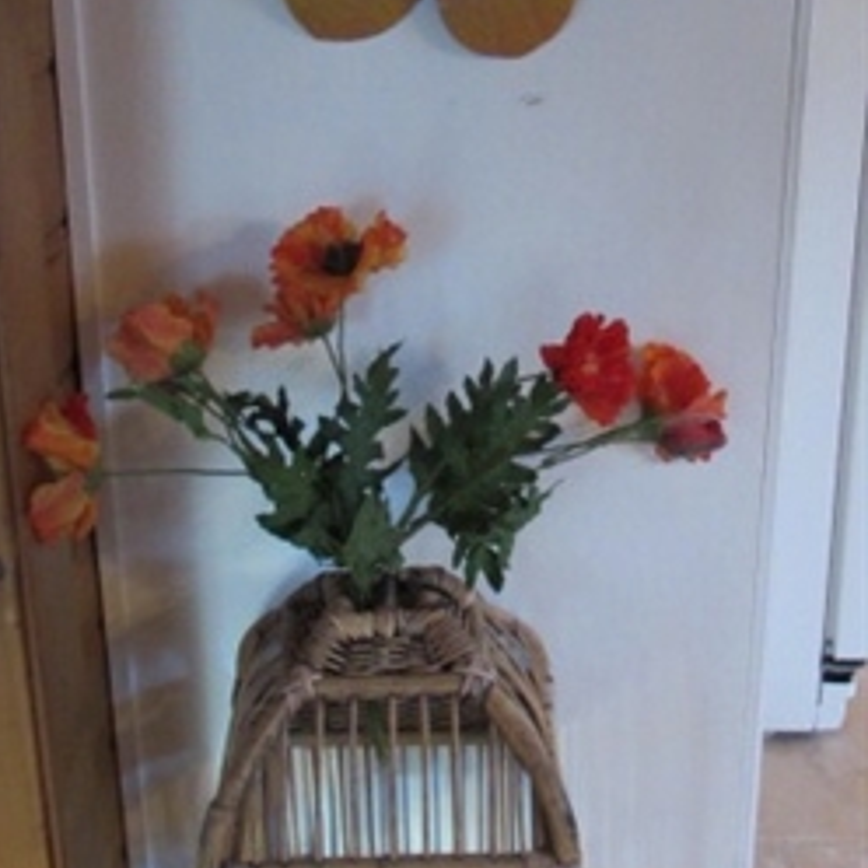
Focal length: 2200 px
**How far does the orange poppy flower at column 323, row 271 sit from the green leaf at column 484, row 463? Tell me briefly.**
approx 0.6ft

**How wide does the green leaf at column 484, row 463 measure? Tell me briefly.**
roughly 0.3ft

**what length is the green leaf at column 484, row 463
Answer in a sentence.**
It measures roughly 0.5ft.

**How long is the orange poppy flower at column 323, row 271 at its longest point? Tell me briefly.**
0.4ft, roughly.

**What's the real length of the faux poppy bouquet, longest dimension? Answer in a sentence.**
I'd guess 1.6ft.

